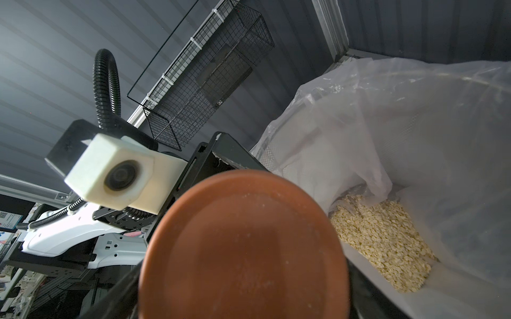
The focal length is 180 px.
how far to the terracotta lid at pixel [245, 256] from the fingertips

3.0 centimeters from the fingertips.

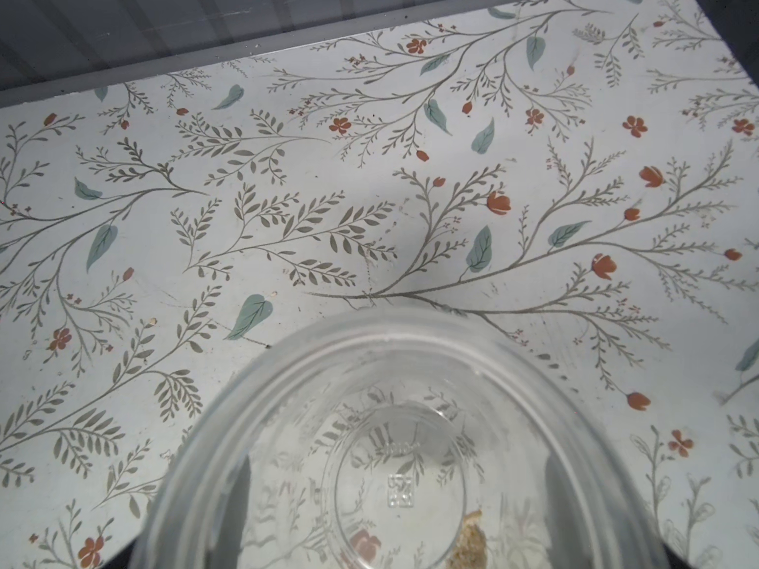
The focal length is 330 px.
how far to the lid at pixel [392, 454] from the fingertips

9.0 centimeters from the fingertips.

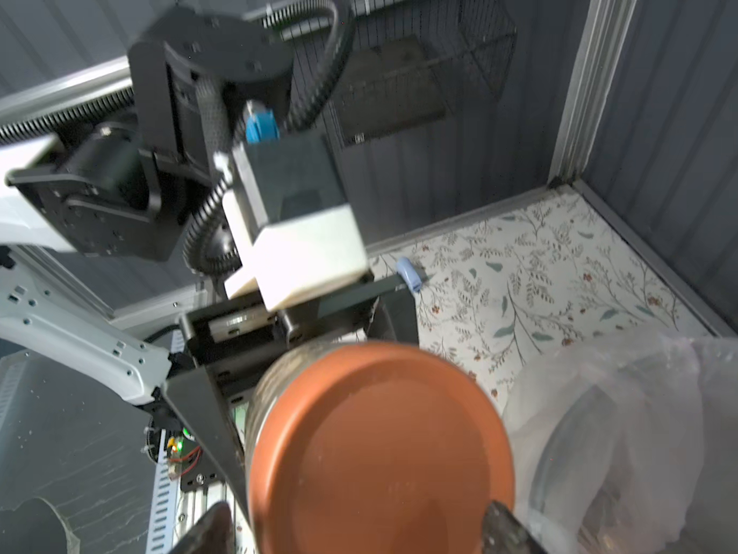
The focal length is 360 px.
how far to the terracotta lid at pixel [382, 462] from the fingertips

1.5 centimeters from the fingertips.

